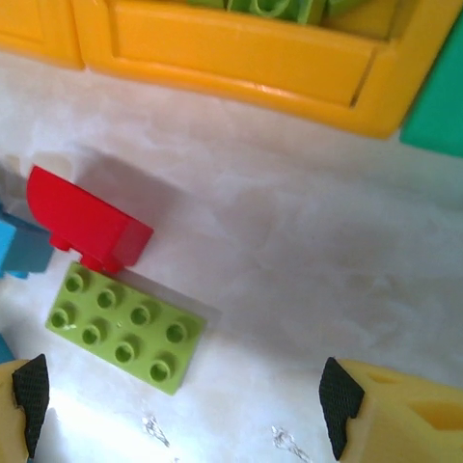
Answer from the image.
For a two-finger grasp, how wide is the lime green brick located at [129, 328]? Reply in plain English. The real width of the lime green brick located at [129, 328] is roughly 3 centimetres.
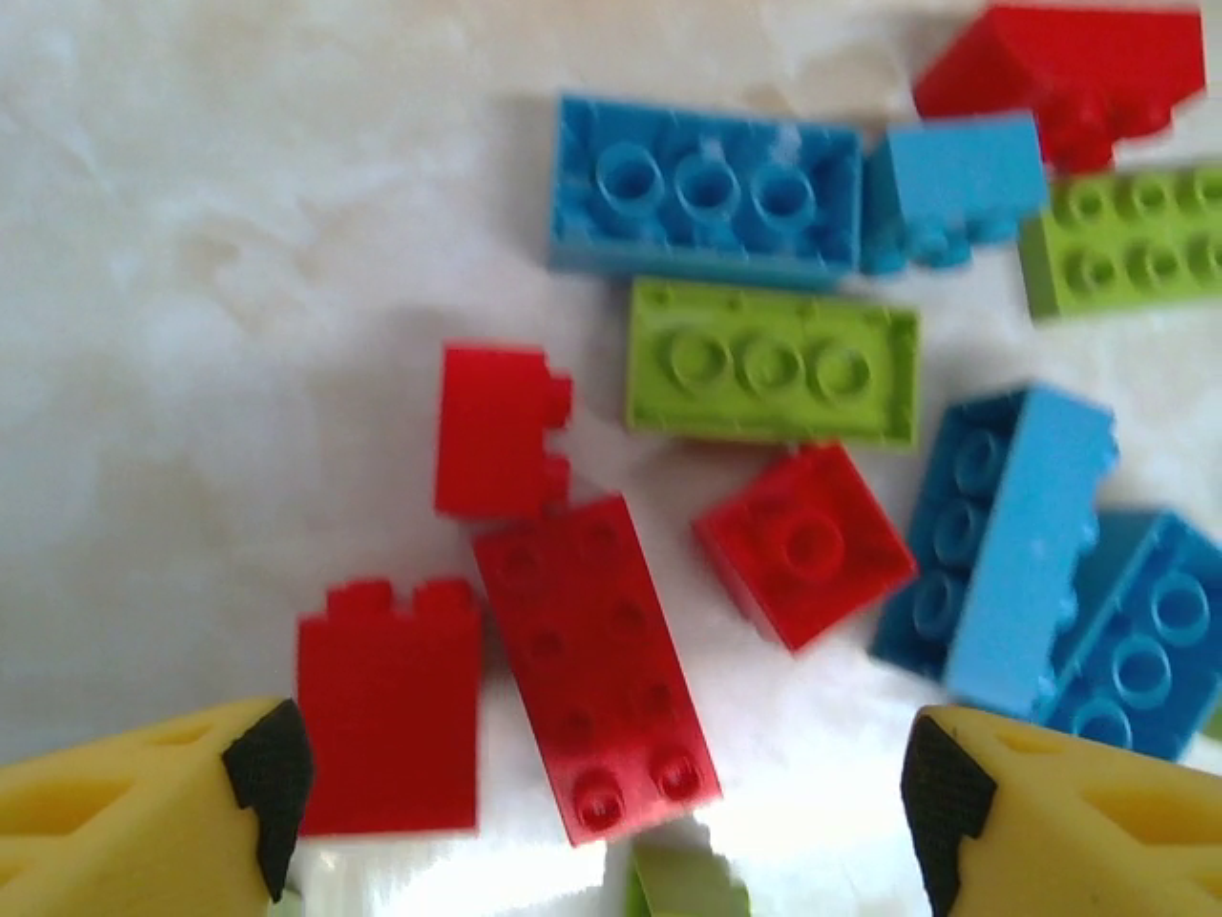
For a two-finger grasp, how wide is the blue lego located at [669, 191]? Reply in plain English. The real width of the blue lego located at [669, 191] is roughly 3 centimetres.
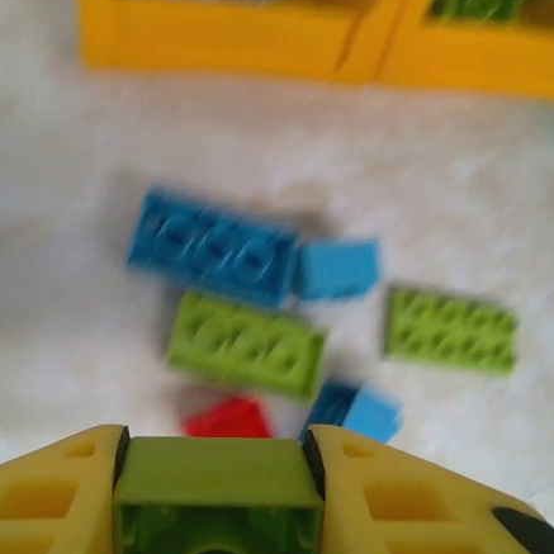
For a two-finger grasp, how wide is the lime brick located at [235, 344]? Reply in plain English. The real width of the lime brick located at [235, 344] is roughly 3 centimetres.
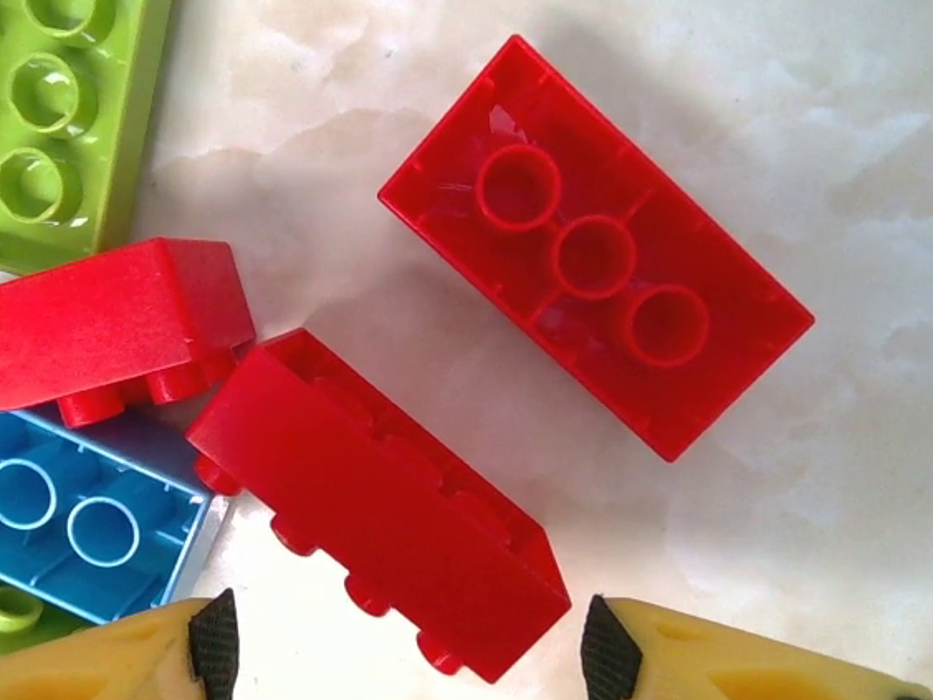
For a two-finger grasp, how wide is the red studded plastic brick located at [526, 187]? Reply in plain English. The real width of the red studded plastic brick located at [526, 187] is roughly 3 centimetres.
